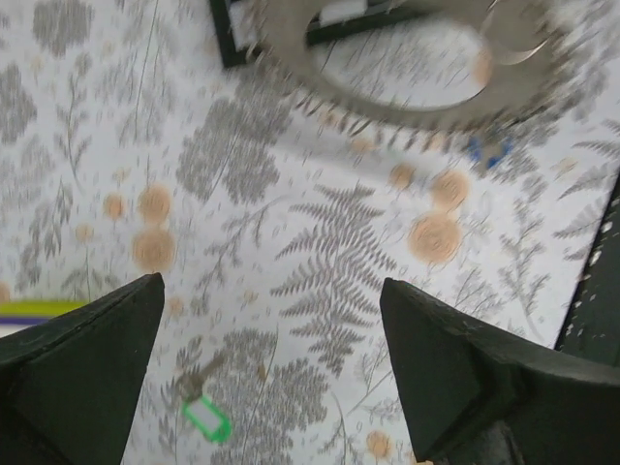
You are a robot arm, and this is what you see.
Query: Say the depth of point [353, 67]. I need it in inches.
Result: That's 14.0 inches.
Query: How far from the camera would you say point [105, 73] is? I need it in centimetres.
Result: 36.5 centimetres from the camera.
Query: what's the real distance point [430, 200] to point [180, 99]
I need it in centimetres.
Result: Just about 23.1 centimetres.
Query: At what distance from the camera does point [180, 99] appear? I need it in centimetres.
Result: About 36.0 centimetres from the camera.
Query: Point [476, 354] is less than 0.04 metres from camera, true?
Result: no
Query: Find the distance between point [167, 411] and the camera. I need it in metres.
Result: 0.350 metres from the camera.
